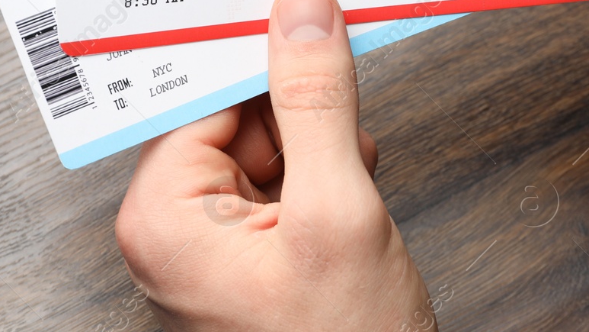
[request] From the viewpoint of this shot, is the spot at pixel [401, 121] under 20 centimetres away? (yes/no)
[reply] No.
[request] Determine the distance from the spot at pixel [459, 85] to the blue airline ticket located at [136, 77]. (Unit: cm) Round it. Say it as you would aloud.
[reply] Twelve centimetres.
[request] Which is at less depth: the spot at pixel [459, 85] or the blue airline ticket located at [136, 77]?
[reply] The blue airline ticket located at [136, 77].
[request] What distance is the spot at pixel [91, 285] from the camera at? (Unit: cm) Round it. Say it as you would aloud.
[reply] Thirty-three centimetres.
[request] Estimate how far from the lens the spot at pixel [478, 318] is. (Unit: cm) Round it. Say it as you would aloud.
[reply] Thirty-three centimetres.
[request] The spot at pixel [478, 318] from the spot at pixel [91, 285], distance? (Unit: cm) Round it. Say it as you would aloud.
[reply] Fifteen centimetres.
